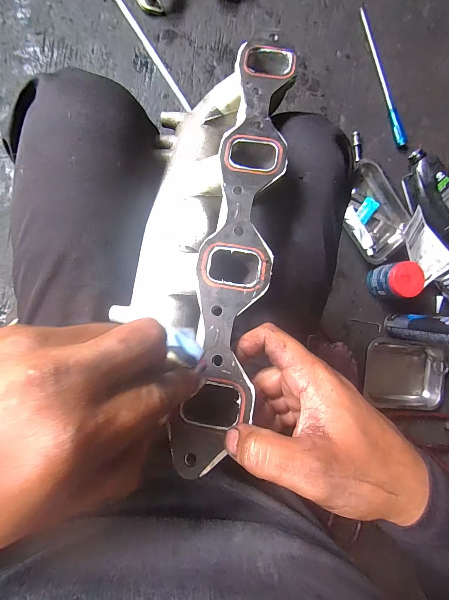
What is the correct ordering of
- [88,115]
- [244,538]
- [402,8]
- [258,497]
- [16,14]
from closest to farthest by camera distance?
[244,538], [258,497], [88,115], [16,14], [402,8]

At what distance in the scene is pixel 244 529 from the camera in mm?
194

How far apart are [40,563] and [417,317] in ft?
2.666

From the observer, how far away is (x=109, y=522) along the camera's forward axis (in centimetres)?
19.0

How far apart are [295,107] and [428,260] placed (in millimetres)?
562

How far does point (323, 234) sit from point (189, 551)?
11.33 inches

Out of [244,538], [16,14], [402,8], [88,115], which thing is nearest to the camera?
[244,538]

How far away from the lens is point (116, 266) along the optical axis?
28.7 centimetres

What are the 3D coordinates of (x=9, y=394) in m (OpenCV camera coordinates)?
(-0.080, 0.035, 0.105)

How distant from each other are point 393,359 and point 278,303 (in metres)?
0.718

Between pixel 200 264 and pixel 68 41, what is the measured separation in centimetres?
83.4

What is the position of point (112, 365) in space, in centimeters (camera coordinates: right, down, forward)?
(-5.1, 2.9, 12.7)

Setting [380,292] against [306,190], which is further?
[380,292]

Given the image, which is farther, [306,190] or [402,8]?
[402,8]

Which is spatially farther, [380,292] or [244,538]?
[380,292]

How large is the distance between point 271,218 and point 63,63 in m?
0.765

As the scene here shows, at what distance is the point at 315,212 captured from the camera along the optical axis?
287mm

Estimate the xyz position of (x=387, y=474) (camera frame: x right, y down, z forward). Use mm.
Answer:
(97, 104, 166)

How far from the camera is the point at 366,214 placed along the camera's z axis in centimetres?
77.1

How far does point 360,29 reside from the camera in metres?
0.778

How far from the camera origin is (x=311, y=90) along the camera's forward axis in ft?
2.519

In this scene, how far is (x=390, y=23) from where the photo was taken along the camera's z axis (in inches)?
31.25

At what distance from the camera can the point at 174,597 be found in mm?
149
